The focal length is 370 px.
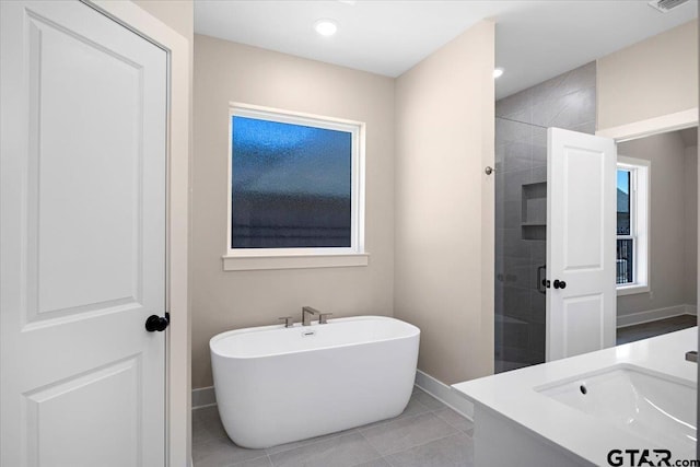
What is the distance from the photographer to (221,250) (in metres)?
2.76

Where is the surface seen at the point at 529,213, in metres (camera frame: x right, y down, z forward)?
(1.50, -0.16, 3.05)

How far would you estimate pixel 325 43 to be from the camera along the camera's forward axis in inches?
110

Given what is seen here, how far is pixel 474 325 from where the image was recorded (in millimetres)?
2539

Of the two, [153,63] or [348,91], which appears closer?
[153,63]

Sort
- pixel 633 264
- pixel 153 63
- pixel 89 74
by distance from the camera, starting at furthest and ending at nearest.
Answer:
pixel 633 264
pixel 153 63
pixel 89 74

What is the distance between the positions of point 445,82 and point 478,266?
1420mm

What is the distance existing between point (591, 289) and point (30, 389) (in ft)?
10.7

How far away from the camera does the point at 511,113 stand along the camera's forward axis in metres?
3.74

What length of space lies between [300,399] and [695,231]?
4.29 metres

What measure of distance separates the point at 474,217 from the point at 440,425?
142cm

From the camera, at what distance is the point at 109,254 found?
4.51 feet

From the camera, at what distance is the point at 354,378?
2.34 meters

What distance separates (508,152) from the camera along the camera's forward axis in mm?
3010

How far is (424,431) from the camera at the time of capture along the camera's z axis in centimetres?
236

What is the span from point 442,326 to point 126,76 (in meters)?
2.51

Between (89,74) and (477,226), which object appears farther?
(477,226)

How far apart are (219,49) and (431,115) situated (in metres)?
1.70

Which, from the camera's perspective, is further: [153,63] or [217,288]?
[217,288]

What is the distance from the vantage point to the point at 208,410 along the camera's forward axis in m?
2.62

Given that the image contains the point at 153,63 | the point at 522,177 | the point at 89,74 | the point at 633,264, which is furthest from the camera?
the point at 633,264

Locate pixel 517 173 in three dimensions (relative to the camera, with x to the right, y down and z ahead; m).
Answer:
(1.40, -0.50, 3.05)

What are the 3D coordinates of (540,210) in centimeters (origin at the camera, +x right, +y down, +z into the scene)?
(157, -19, 300)
